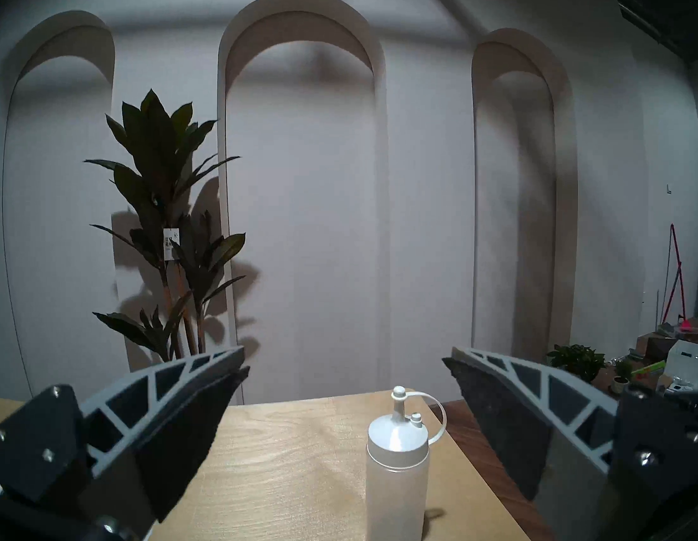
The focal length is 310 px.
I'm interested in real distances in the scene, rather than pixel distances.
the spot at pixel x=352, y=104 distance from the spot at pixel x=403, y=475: 5.7 feet
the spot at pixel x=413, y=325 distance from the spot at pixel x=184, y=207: 4.1 feet
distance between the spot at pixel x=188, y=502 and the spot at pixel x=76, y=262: 5.5 feet
